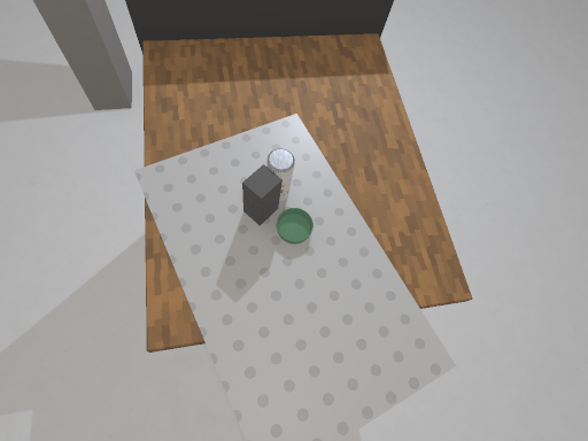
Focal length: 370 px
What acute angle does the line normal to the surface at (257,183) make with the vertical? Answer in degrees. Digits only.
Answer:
0
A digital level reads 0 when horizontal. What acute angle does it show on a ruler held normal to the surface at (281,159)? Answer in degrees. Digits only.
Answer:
90
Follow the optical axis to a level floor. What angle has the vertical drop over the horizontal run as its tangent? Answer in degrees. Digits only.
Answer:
65
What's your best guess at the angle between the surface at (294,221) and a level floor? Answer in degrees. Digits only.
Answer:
1
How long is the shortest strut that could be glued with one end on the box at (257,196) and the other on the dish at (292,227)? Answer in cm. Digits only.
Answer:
1.7
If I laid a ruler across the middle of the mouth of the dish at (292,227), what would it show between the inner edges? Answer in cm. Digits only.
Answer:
7.4
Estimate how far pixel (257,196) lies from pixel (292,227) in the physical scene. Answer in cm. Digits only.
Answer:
14.1
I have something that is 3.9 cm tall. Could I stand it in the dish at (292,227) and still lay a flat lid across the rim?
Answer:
nope
